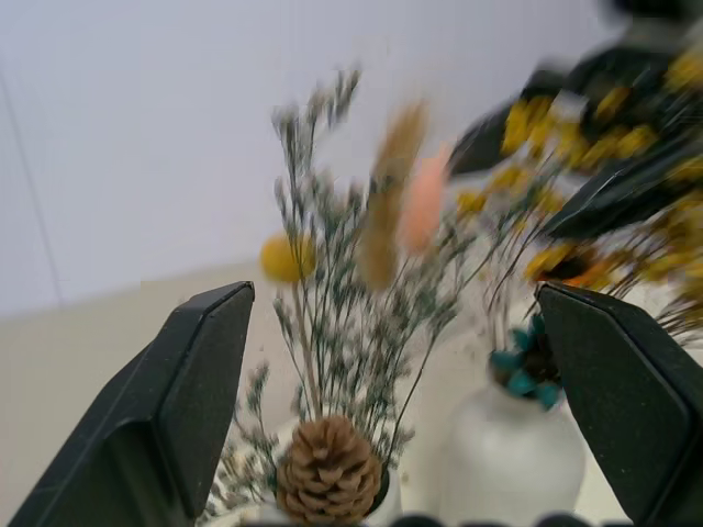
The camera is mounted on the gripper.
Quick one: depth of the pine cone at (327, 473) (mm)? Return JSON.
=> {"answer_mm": 182}
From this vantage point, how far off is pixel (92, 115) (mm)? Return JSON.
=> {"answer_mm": 529}
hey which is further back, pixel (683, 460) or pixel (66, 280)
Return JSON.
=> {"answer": "pixel (66, 280)"}
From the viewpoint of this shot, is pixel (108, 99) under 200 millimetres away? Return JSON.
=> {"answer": false}
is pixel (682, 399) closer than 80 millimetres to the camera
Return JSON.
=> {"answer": true}
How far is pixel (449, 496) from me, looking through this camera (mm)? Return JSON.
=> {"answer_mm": 256}
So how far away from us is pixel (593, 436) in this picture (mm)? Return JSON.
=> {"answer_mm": 82}
